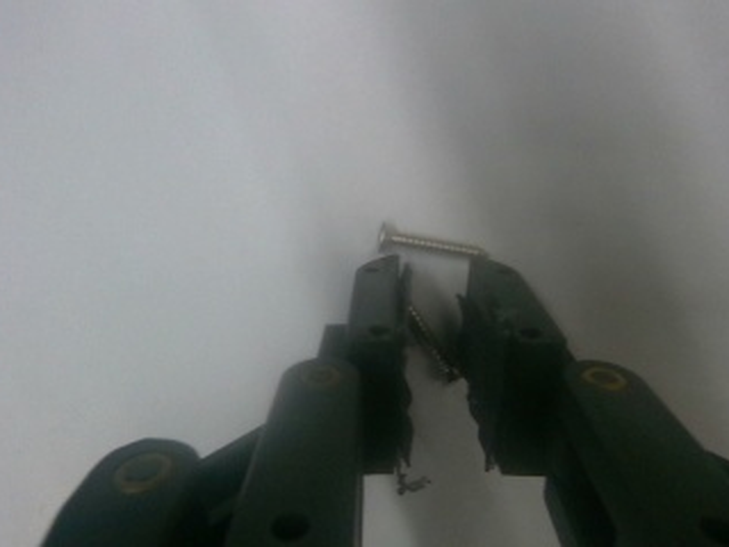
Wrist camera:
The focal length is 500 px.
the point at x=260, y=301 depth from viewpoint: 0.112 metres.
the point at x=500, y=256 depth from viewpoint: 0.110 metres.
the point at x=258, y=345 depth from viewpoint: 0.112 metres.
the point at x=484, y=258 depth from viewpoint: 0.110 metres.
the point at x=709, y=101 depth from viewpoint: 0.108 metres.
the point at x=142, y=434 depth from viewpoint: 0.114 metres.
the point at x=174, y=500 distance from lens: 0.055 metres.
